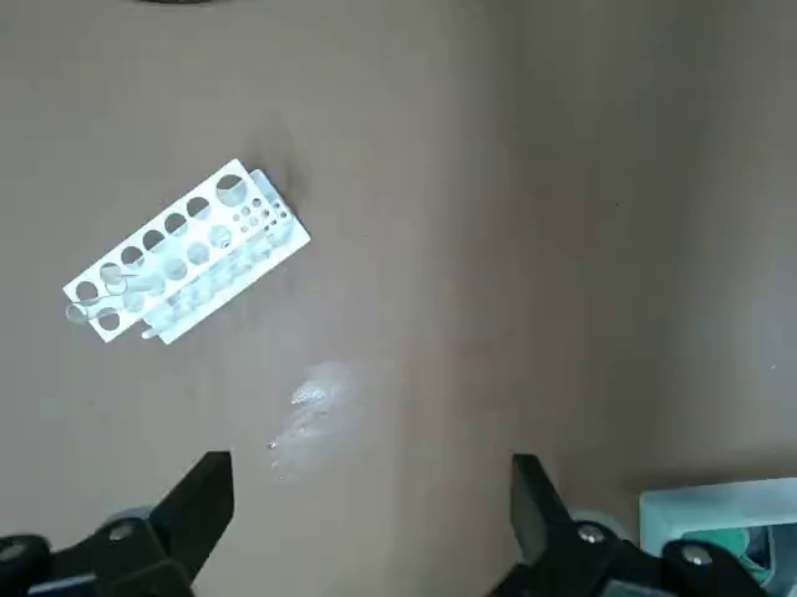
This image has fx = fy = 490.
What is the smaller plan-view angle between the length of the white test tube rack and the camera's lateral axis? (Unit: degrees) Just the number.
34
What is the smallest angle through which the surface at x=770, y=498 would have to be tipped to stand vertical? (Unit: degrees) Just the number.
3
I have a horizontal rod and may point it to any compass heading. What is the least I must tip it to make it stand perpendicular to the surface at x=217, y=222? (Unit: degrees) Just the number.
87
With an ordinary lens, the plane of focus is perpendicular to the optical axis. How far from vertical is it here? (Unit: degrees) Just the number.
81
